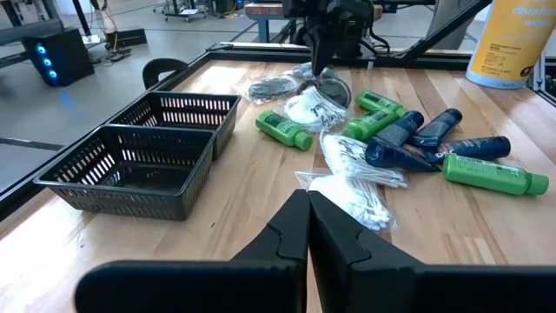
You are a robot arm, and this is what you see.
Operator: If the green tube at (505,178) must leave the photo by the nearest side, which way does it travel, right or left?
Robot: Right.
Operator: Which arrow key, left or right, moves a cursor on this image from the green tube toward the white packet at (350,191)?
Robot: Left.
Operator: To close the horizontal gap between the white packet at (350,191) and the gripper by moving only the gripper, should it be shifted right or left?
Robot: Right.
